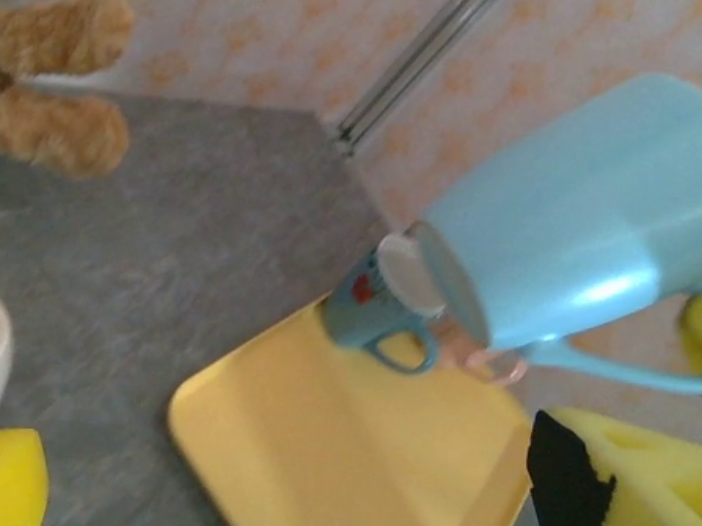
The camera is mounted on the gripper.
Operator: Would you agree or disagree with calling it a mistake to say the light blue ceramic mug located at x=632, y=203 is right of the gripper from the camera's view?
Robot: disagree
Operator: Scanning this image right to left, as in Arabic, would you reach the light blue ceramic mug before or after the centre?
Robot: before
